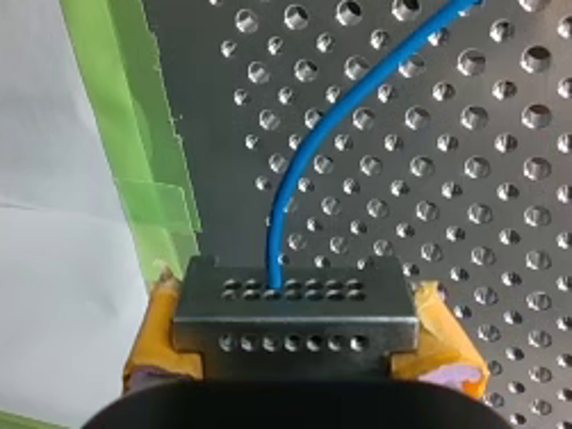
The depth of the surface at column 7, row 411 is 0.53 meters.
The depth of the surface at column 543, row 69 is 0.22 meters.
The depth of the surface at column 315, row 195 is 0.29 meters.
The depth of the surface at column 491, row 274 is 0.27 meters.
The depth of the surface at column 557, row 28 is 0.21 meters.
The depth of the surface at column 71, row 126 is 0.33 meters.
